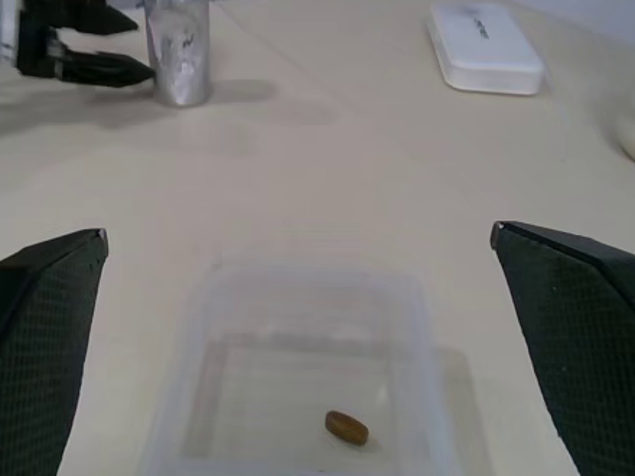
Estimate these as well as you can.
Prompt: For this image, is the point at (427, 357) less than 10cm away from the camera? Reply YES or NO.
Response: NO

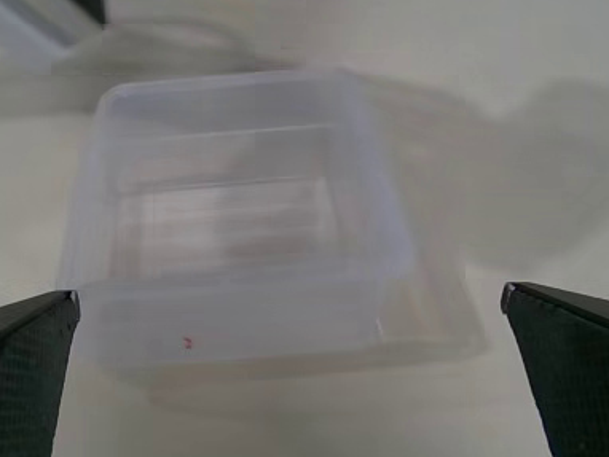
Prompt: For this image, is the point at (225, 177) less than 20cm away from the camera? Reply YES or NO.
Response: NO

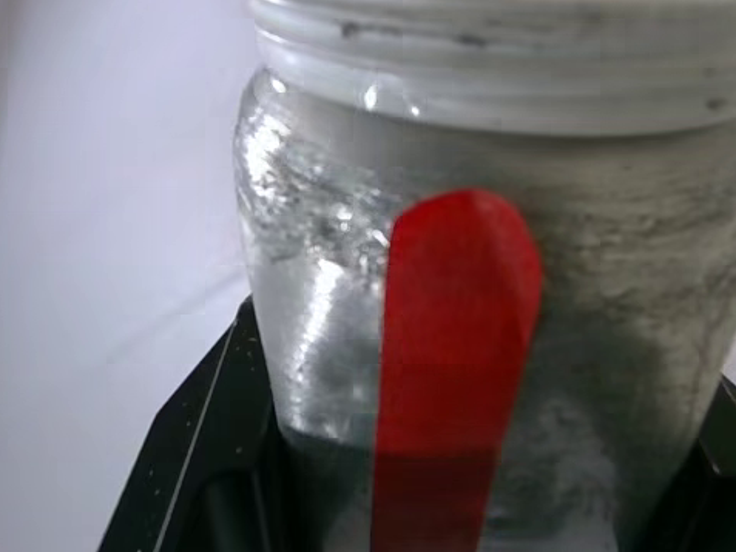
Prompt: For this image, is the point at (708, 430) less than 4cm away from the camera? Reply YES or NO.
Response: NO

